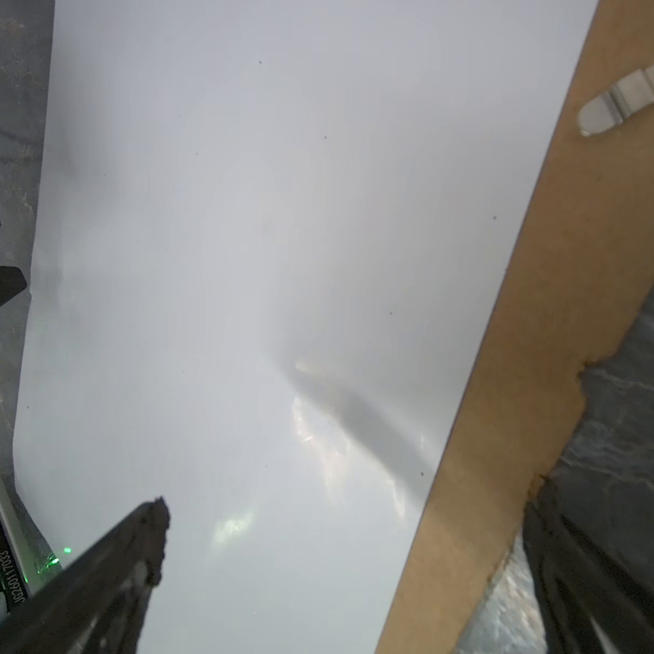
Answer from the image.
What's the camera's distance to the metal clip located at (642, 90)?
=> I'd estimate 8.1 cm.
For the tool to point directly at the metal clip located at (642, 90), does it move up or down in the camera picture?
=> Shift up.
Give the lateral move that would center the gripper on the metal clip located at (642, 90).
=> Close to 6.7 cm to the right.
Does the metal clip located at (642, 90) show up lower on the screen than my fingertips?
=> No.
